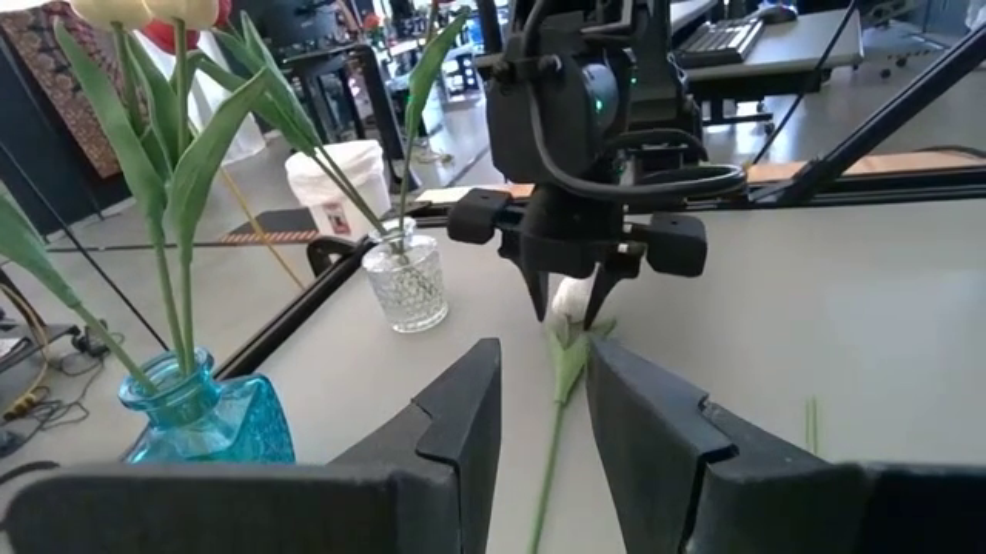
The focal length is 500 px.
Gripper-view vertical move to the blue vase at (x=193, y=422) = down
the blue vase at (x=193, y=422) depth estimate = 0.26 m
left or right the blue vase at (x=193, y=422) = left
